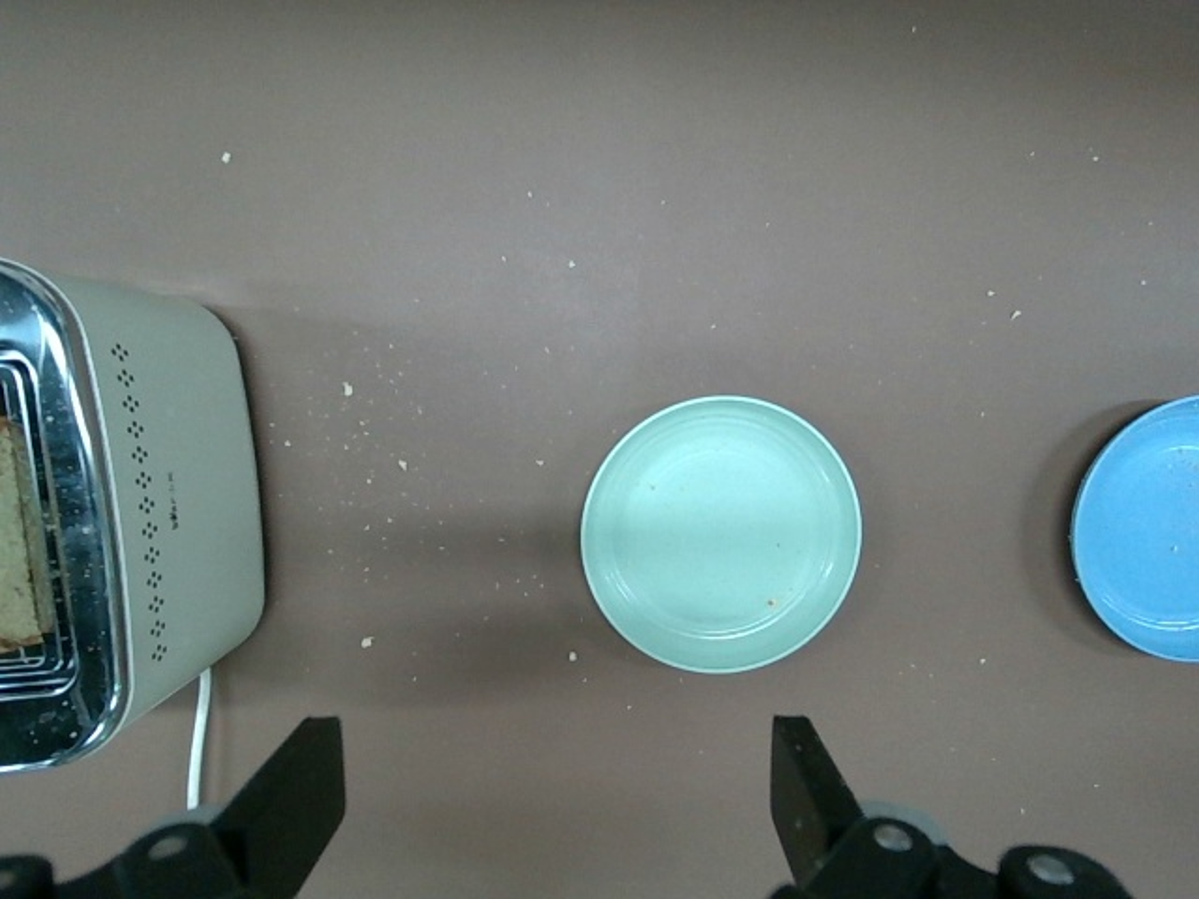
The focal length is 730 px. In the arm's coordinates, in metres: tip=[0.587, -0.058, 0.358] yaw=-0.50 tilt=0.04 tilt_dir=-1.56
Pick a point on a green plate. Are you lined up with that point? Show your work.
Green plate: pixel (722, 532)
Spot straight below the gripper: (582, 482)
Error right in the image ≈ 0.100 m
Error up in the image ≈ -0.039 m
Image right, in the arm's axes = (cos(yaw), sin(yaw)) = (cos(-0.50), sin(-0.50)) = (0.878, -0.479)
Image up, in the arm's axes = (-sin(yaw), cos(yaw)) = (0.479, 0.878)
Move = error right × image right + error up × image up = 0.100 × (0.878, -0.479) + (-0.039) × (0.479, 0.878) = (0.069, -0.082) m
Target = tip + move = (0.587, -0.058) + (0.069, -0.082) = (0.656, -0.140) m
Distance to move = √(0.069² + (-0.082)²) = 0.107 m
Lined up (within 0.02 m)? 0.107 ≥ 0.02, so no
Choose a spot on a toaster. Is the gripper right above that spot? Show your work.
Toaster: pixel (133, 517)
Spot straight below the gripper: (582, 482)
Error right in the image ≈ -0.222 m
Error up in the image ≈ 0.013 m (measured in the arm's xy plane; from this camera angle, the point appears below the landing spot)
Image right, in the arm's axes = (cos(yaw), sin(yaw)) = (cos(-0.50), sin(-0.50)) = (0.878, -0.479)
Image up, in the arm's axes = (-sin(yaw), cos(yaw)) = (0.479, 0.878)
Move = error right × image right + error up × image up = -0.222 × (0.878, -0.479) + 0.013 × (0.479, 0.878) = (-0.189, 0.118) m
Target = tip + move = (0.587, -0.058) + (-0.189, 0.118) = (0.398, 0.060) m
Distance to move = √((-0.189)² + 0.118²) = 0.223 m
Lined up (within 0.02 m)? 0.223 ≥ 0.02, so no
